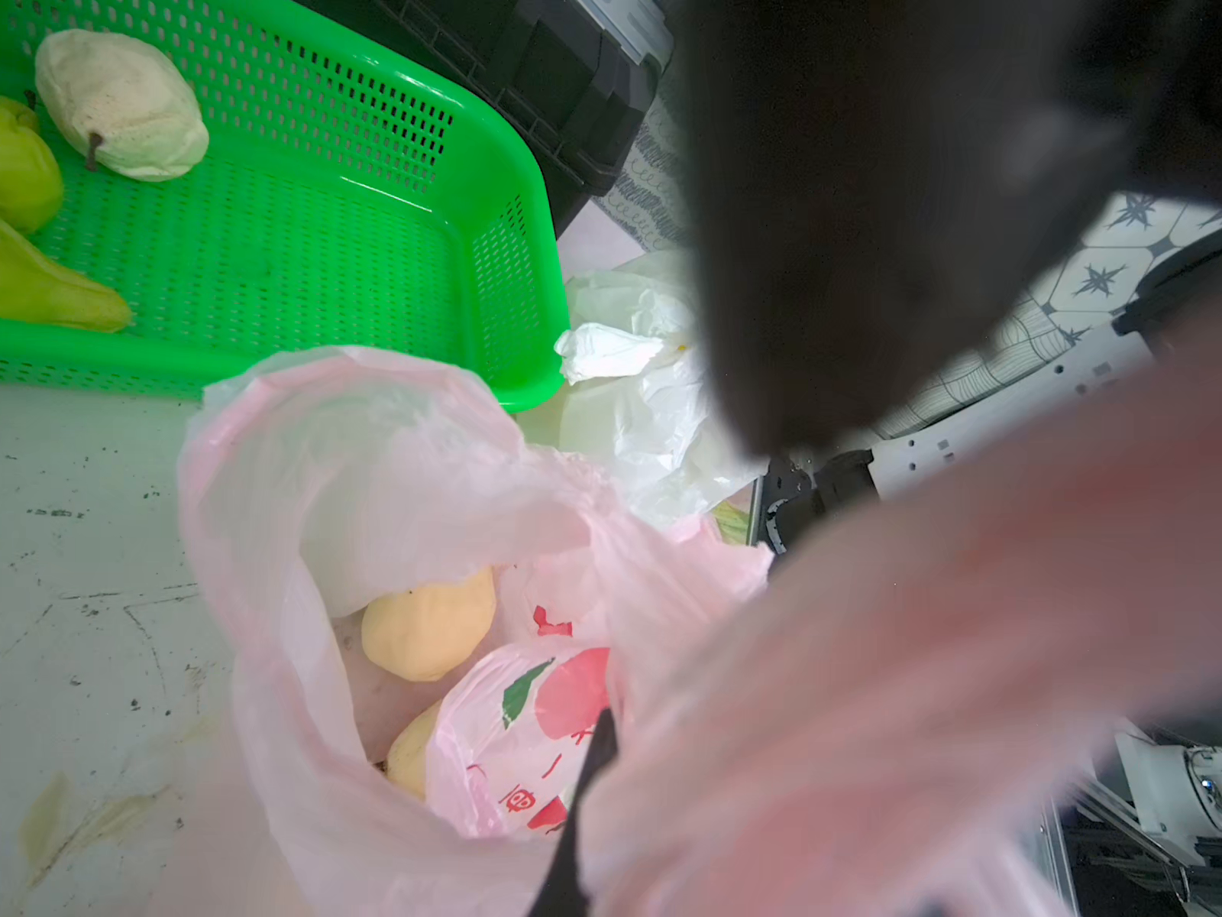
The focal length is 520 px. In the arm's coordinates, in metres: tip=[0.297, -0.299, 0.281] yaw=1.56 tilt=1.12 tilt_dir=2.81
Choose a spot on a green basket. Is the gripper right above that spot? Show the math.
Green basket: pixel (354, 221)
Going straight down, the gripper lands at: (362, 771)
Gap right in the image ≈ -0.096 m
Gap up in the image ≈ 0.355 m
Image right, in the arm's axes = (cos(yaw), sin(yaw)) = (cos(1.56), sin(1.56)) = (0.011, 1.000)
Image up, in the arm's axes = (-sin(yaw), cos(yaw)) = (-1.000, 0.011)
Move = gap right · image right + gap up · image up = -0.096 · (0.011, 1.000) + 0.355 · (-1.000, 0.011) = (-0.356, -0.092) m
Goal = tip + move = (0.297, -0.299) + (-0.356, -0.092) = (-0.059, -0.391) m
Length of the move = √((-0.356)² + (-0.092)²) = 0.368 m
Lined up (within 0.02 m)? 0.368 ≥ 0.02, so no
